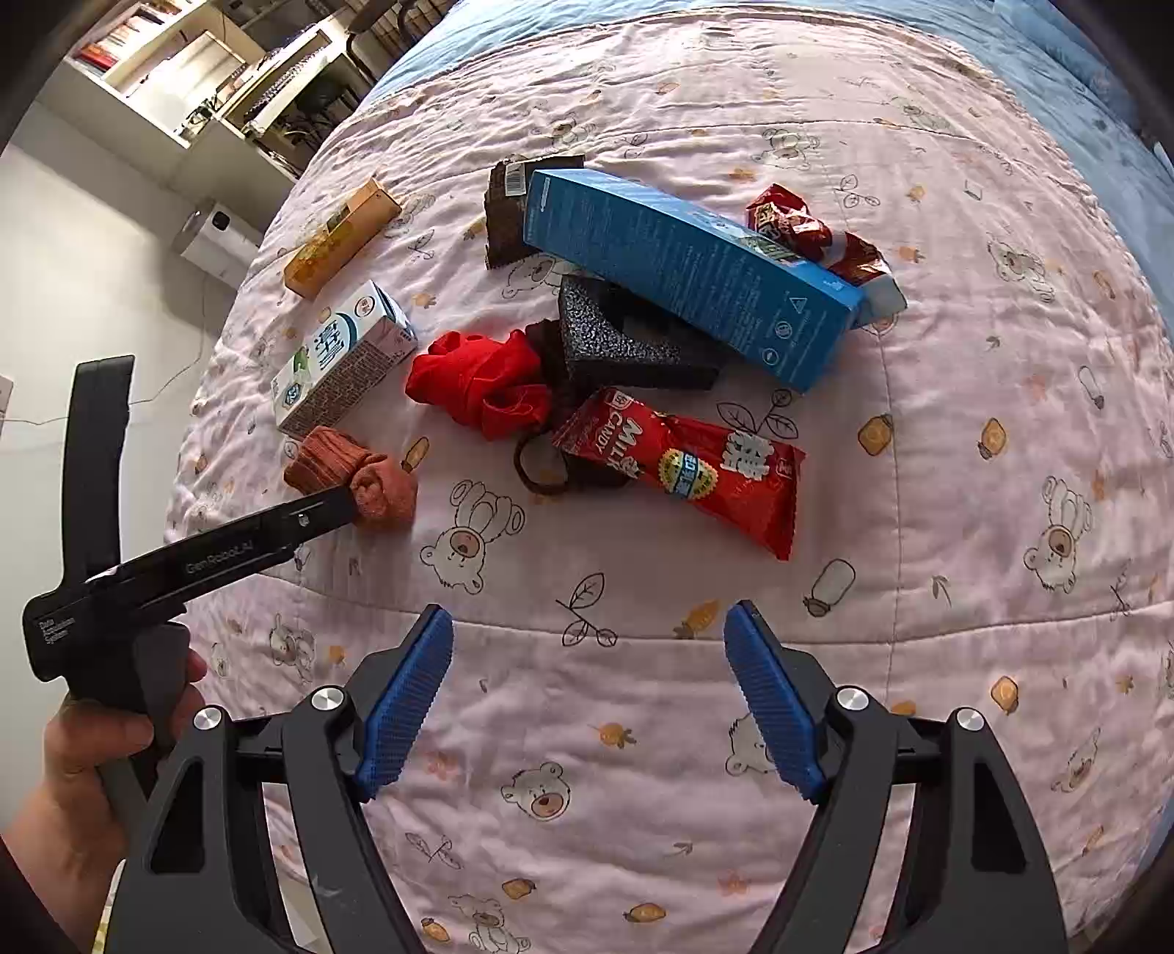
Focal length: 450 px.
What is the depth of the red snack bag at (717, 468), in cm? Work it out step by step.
Physical span ≈ 10.0 cm
Endpoints: (585, 402), (795, 507)
Apparent span = √((795 - 585)² + (507 - 402)²) = 235 px
Depth = focal length · physical span / apparent span = 450 · 10.0 / 235 = 19.1 cm
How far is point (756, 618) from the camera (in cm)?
10.5
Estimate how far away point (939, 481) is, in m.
0.16
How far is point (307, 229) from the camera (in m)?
0.39
